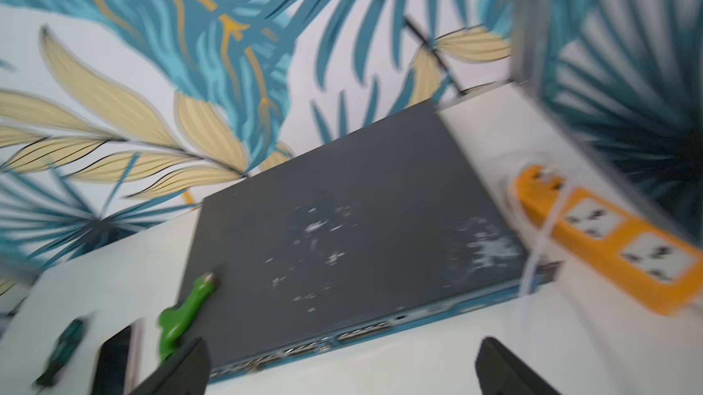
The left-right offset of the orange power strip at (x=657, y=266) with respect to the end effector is 26.2 centimeters right.
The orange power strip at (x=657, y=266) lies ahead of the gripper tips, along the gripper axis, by 12.1 centimeters.
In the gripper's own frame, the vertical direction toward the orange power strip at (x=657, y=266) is down.
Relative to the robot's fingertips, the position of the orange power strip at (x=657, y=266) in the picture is higher.
